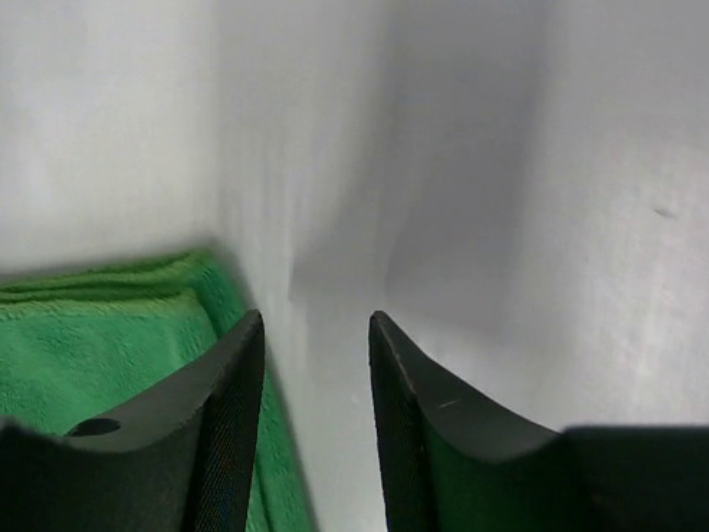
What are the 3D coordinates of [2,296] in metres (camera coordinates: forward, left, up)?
(0.193, 0.126, -0.011)

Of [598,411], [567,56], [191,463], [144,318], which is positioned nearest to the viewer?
[191,463]

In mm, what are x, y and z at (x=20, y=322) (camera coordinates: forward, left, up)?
(190, 117, -20)

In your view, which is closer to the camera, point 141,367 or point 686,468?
point 686,468

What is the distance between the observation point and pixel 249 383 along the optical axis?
118mm

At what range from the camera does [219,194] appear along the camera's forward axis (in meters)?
0.163

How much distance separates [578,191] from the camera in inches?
5.30

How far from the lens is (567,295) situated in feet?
0.468

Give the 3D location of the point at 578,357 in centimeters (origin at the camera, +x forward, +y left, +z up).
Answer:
(14.7, -5.7, -2.3)

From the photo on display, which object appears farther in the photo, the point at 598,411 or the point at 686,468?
the point at 598,411

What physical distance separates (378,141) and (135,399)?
87 mm

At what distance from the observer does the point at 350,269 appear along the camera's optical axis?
158mm

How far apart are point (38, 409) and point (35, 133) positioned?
0.101m

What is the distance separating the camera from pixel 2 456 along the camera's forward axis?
34mm

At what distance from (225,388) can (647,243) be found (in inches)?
4.01

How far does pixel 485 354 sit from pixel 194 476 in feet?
0.329

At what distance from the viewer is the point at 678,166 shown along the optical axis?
0.417ft

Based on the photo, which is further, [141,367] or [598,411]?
[141,367]

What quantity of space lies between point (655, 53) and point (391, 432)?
0.317 feet

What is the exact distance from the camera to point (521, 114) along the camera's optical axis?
133 millimetres

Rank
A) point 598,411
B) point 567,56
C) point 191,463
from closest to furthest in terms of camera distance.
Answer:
point 191,463, point 567,56, point 598,411

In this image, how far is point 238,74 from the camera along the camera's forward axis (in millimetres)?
150

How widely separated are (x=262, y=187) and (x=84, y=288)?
0.076 meters
